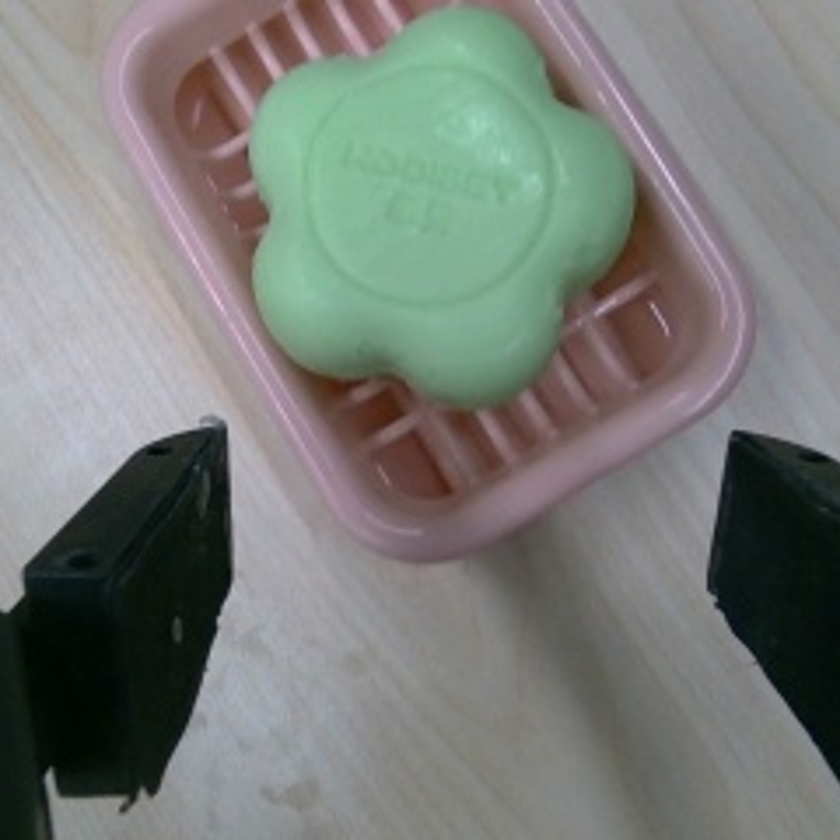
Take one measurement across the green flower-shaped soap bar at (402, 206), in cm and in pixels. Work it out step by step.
Real size ≈ 5.8 cm
Endpoints: (267, 206), (631, 206)
Size in the image = 631 − 267 = 364 px
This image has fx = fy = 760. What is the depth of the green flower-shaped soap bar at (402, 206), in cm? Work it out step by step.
Distance from the camera = focal length × real size ÷ size in the image = 760 × 5.8 ÷ 364 = 12.1 cm
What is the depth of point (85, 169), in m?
0.18
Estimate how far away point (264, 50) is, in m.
0.15
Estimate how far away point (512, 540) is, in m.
0.17
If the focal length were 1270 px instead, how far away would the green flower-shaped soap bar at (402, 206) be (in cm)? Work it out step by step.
Distance from the camera = focal length × real size ÷ size in the image = 1270 × 5.8 ÷ 364 = 20.2 cm
